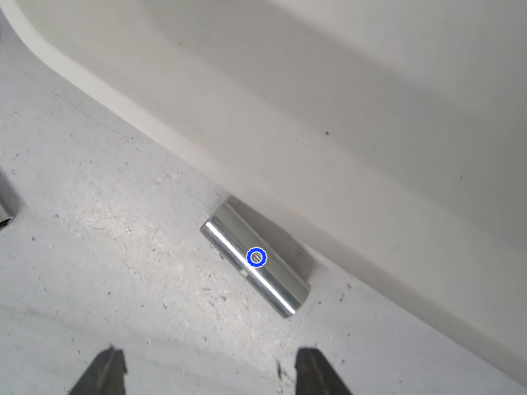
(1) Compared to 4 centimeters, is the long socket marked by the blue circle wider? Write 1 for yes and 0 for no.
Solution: 0
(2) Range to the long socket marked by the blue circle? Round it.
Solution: About 16 centimeters
